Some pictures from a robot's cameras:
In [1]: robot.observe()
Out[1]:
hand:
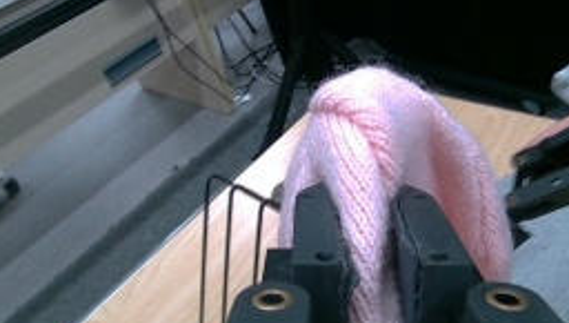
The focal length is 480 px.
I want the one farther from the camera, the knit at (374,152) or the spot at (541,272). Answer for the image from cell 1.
It's the spot at (541,272).
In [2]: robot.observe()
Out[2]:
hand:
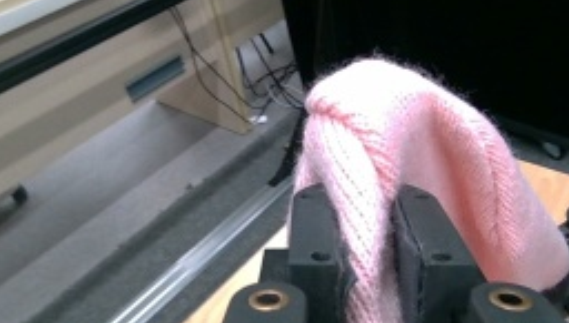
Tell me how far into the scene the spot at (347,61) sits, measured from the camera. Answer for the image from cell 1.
That's 1.65 metres.
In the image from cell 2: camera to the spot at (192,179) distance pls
About 1.70 metres.
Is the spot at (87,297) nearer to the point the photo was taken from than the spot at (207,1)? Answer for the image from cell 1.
Yes.
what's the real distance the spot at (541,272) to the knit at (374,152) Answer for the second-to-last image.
0.40 metres
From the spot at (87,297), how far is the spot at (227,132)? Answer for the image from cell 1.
It's about 0.74 metres.
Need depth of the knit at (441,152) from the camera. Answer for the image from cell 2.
The knit at (441,152) sits about 0.13 metres away.
